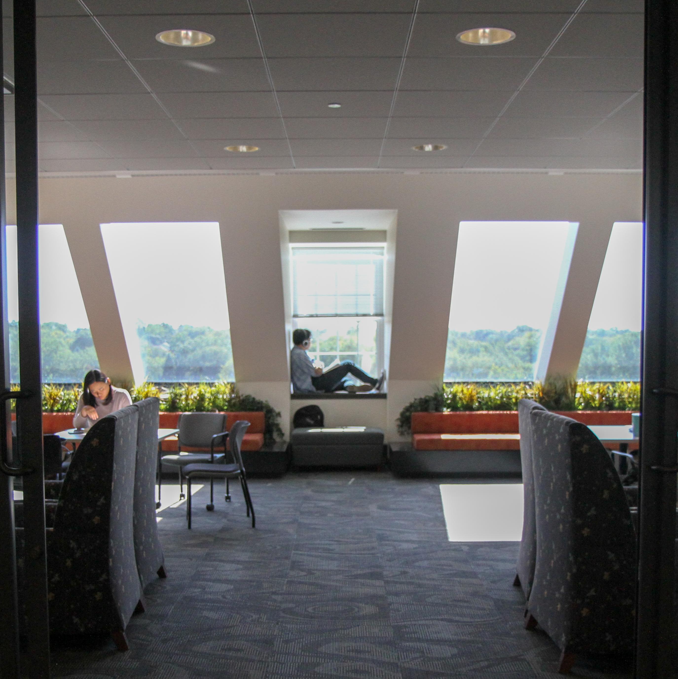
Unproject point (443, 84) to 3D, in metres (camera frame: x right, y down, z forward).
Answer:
(0.64, -1.57, 4.33)

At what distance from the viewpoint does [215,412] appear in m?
8.20

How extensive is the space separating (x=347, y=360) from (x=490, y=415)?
2154mm

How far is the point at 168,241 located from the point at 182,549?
15.9 feet

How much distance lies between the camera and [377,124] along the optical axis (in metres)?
5.17

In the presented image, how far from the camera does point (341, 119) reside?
5059 mm

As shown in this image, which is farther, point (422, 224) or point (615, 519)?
point (422, 224)

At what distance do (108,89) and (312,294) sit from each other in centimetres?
528

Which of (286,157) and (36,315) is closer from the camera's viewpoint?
(36,315)

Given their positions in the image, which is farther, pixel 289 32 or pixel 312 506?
pixel 312 506

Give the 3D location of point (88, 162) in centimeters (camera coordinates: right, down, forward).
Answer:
(-224, -158, 629)

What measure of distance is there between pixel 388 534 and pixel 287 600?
5.35 ft

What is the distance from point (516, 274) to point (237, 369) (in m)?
3.84

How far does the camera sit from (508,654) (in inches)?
140

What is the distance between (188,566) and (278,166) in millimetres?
3574

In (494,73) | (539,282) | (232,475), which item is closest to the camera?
(494,73)

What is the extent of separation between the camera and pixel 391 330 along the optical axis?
860 cm

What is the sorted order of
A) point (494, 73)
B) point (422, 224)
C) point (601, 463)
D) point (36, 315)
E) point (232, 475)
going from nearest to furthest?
point (36, 315), point (601, 463), point (494, 73), point (232, 475), point (422, 224)

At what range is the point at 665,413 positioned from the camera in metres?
2.19

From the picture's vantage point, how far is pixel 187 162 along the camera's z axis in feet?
20.7

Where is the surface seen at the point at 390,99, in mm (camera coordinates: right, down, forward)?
(337, -1569, 4609)

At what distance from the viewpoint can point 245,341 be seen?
8.68m

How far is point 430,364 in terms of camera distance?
8.95 metres
